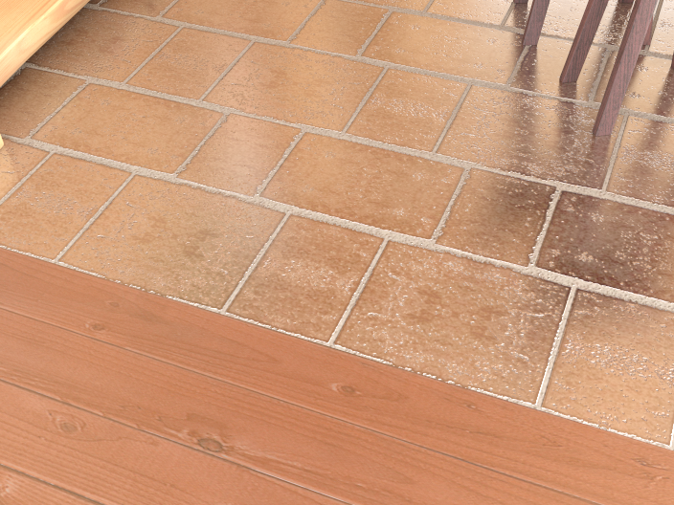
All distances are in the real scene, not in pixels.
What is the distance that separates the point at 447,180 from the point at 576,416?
878 mm

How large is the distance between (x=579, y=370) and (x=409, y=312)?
440mm

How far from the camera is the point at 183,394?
199 centimetres

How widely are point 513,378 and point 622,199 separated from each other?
0.75 metres

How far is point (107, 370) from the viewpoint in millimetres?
2052

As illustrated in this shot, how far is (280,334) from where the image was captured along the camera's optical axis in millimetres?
2120

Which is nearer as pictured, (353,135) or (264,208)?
(264,208)

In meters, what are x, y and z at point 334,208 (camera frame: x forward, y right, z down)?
(2.46, -0.01, -0.13)

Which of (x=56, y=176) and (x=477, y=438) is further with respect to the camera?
(x=56, y=176)

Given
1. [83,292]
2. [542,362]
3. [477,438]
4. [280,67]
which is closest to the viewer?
[477,438]

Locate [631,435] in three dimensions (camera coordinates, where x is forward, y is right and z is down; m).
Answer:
(1.88, 0.66, 0.41)

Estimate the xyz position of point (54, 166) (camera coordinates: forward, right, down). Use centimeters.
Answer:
(263, -87, -26)

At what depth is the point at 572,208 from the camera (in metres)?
2.43

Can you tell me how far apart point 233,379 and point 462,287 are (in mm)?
646

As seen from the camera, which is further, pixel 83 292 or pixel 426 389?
pixel 83 292

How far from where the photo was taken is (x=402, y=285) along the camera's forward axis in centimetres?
223

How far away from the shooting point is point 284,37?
3.15 meters

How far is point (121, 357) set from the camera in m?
2.08

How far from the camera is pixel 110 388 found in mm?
2011

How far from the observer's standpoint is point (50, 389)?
201cm

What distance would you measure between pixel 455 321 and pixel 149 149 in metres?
1.16

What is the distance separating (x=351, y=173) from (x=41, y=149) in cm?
99

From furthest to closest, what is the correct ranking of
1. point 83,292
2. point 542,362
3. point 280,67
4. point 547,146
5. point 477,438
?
point 280,67, point 547,146, point 83,292, point 542,362, point 477,438
